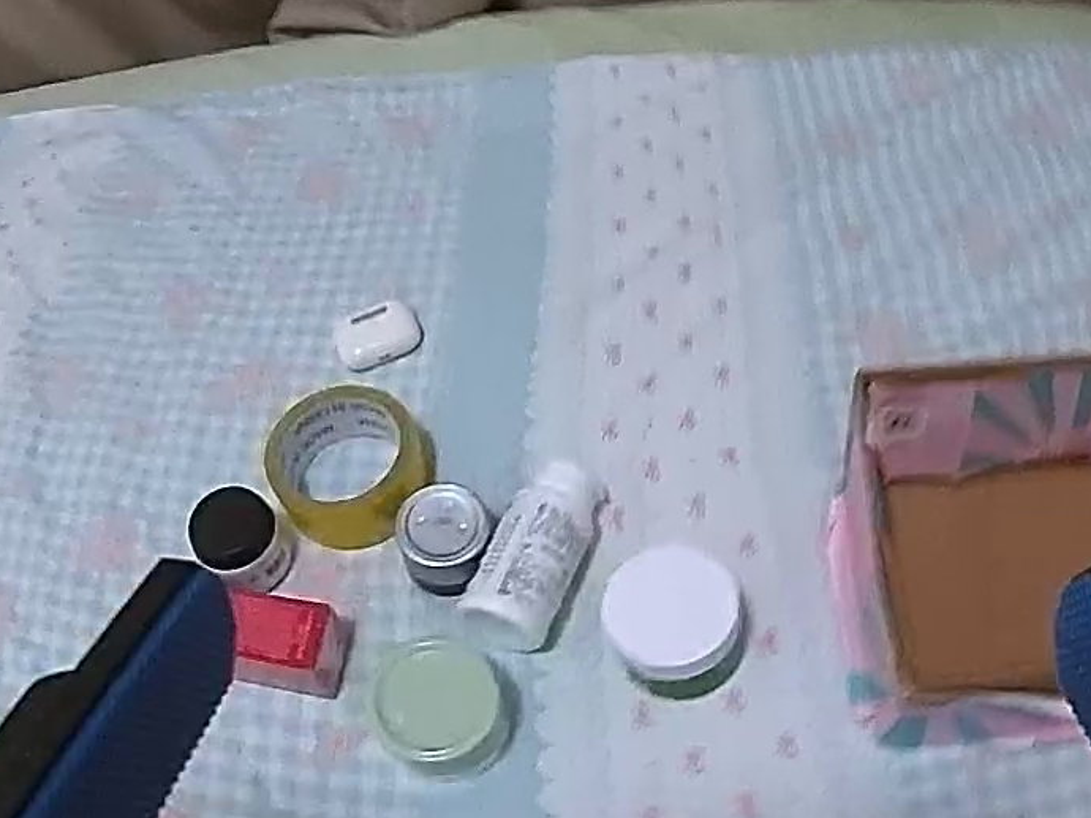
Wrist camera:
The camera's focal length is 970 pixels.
Reading the image line by line, starting at the top like a page of text, which of the tape roll or the white lid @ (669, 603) comes earlier?
Answer: the tape roll
Sweeping the gripper from the image's left edge toward its right edge, which object does it meet first, the tape roll or the white lid?
Answer: the tape roll
If the white lid and the tape roll swapped places, which way would the tape roll have to move across the image, left or right?
Answer: right
If the picture were mirrored top-to-bottom, would the white lid then sit nearer the top edge than the tape roll?
Answer: yes
